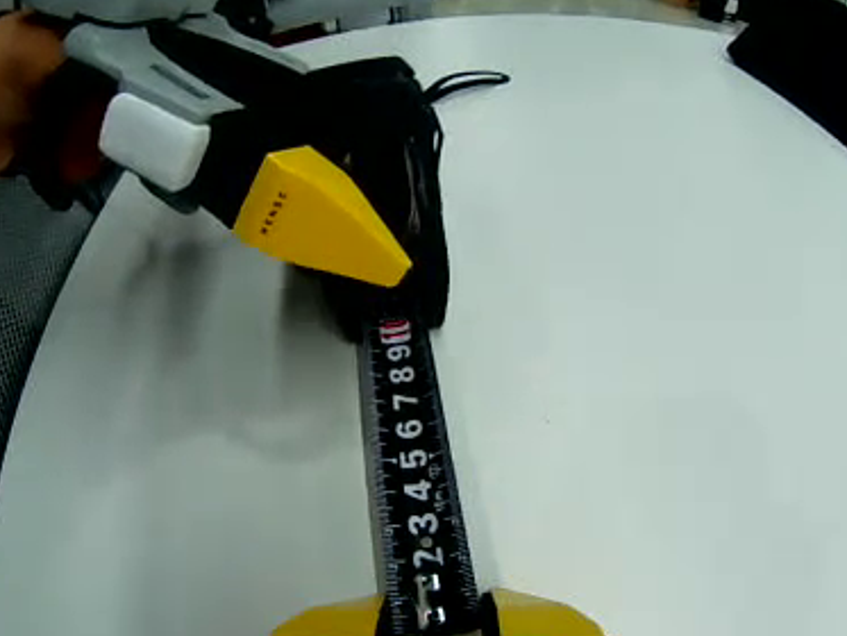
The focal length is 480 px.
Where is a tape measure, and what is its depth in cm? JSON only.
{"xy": [432, 596], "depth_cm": 11.2}
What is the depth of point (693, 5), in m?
3.007
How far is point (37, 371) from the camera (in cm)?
19.2
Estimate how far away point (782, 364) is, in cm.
15.6
